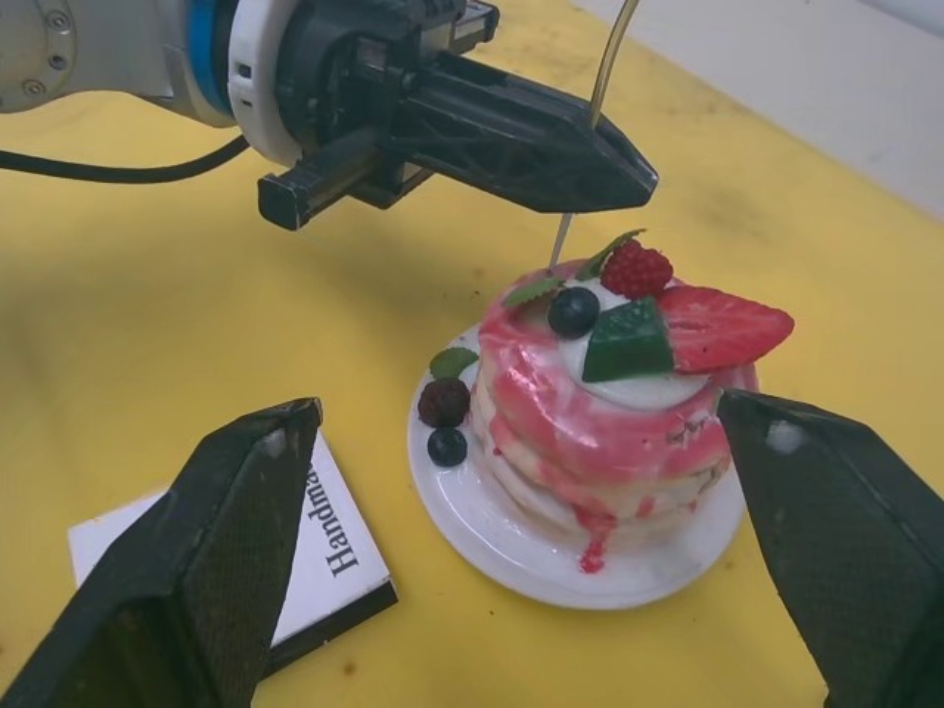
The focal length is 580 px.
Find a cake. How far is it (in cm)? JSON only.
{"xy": [611, 357], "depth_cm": 14.9}
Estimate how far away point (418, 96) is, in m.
0.160
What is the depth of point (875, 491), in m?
0.065
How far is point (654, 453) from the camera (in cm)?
14.9
